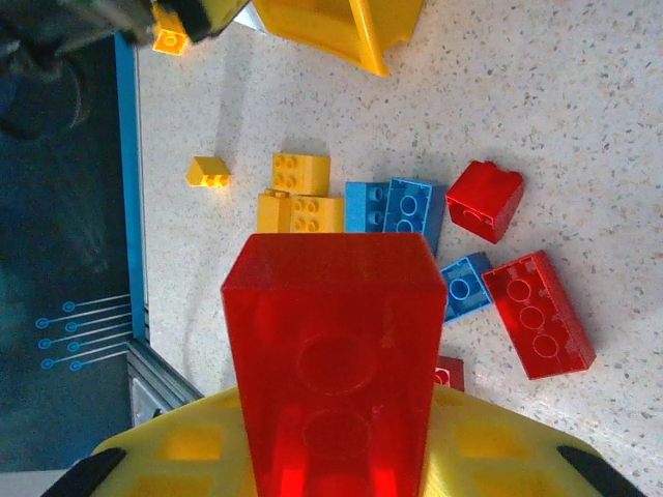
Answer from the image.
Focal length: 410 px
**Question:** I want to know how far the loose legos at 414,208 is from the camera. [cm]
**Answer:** 25.8 cm

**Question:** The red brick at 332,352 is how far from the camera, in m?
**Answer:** 0.062 m

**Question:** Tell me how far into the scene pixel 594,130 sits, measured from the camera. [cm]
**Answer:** 20.4 cm

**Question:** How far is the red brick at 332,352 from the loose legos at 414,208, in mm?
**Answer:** 208 mm

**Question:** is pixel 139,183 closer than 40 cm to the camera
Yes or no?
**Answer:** no

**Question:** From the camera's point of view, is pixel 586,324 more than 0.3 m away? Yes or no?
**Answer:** no

